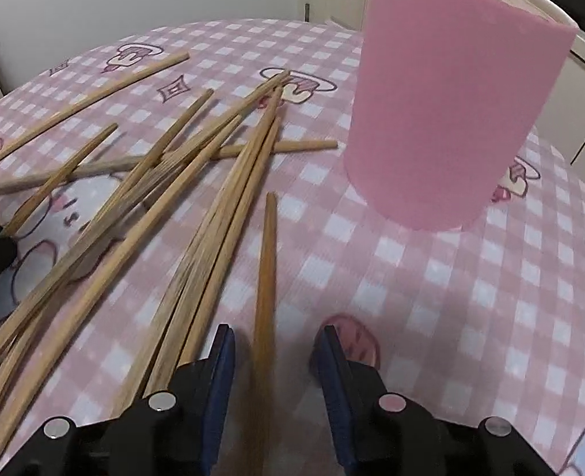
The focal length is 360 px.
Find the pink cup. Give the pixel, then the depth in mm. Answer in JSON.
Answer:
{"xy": [454, 103], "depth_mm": 104}

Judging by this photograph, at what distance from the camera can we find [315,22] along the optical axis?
1.41 metres

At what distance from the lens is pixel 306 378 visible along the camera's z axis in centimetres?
12.1

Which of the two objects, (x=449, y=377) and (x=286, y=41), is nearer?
(x=449, y=377)

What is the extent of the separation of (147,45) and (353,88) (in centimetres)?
18.8

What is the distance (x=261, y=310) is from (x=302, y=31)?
0.25 meters

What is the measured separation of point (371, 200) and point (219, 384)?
0.11 metres

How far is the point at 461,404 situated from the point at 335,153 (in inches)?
5.35

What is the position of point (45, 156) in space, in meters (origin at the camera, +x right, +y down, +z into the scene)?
(-0.157, -0.054, 0.185)

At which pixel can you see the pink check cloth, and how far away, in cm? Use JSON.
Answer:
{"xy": [477, 333], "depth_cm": 13.1}

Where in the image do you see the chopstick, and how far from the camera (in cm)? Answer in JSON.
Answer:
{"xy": [264, 287], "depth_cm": 13.9}

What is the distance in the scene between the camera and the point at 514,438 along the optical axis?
0.192 ft

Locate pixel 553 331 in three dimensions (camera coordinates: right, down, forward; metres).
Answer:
(0.123, 0.042, 0.130)

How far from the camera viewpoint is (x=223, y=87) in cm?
22.1

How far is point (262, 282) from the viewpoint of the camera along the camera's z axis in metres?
0.14

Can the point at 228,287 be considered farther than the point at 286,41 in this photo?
No

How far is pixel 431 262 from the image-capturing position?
15.0 cm

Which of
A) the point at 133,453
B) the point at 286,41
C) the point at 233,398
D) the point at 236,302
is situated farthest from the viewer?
the point at 286,41

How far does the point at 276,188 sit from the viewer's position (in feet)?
0.56

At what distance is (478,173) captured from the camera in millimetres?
127
